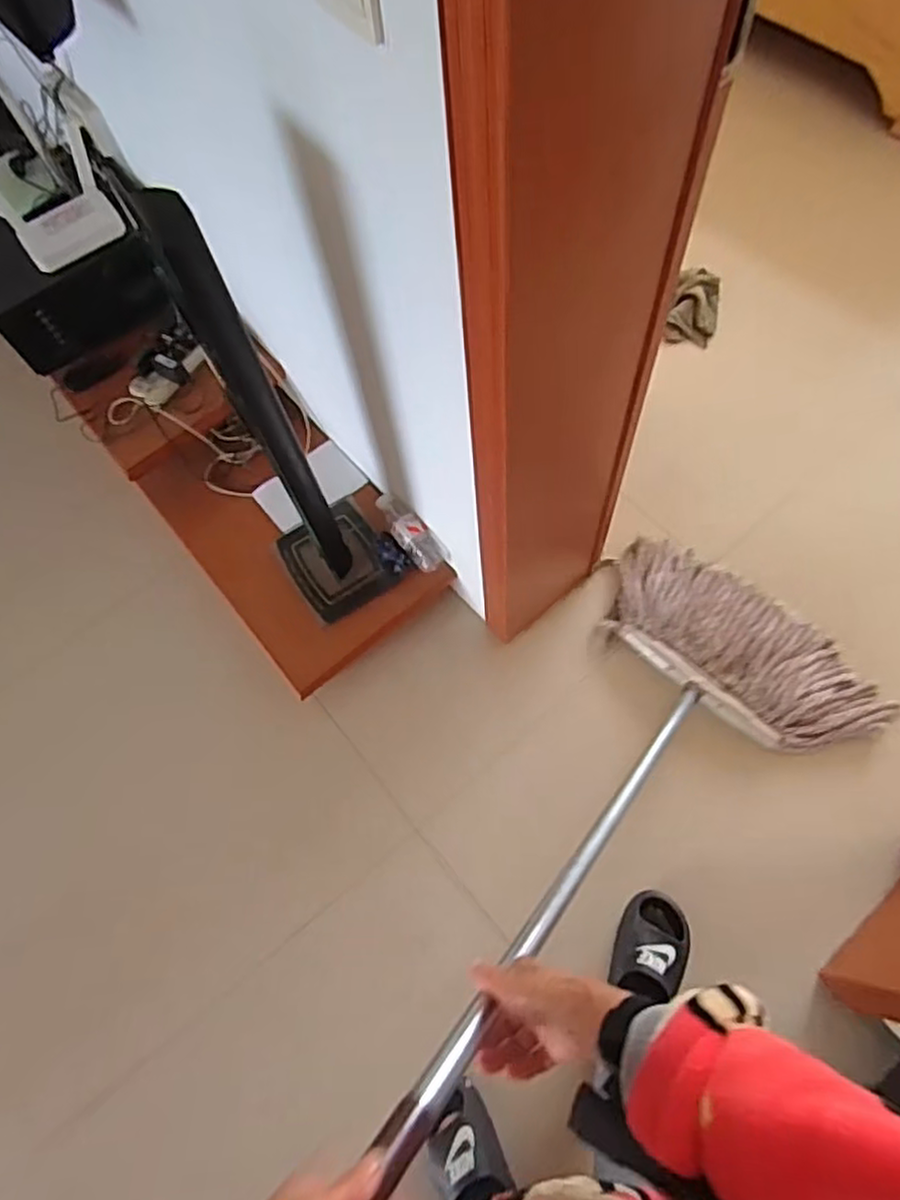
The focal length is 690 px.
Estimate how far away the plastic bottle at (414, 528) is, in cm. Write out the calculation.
Edges: (381, 495), (438, 568)
Real size ≈ 19.1 cm
Size in the image = sqrt((438 - 381)^2 + (568 - 495)^2) = 93 px
Distance from the camera = focal length * real size / size in the image = 690 * 19.1 / 93 = 141.7 cm
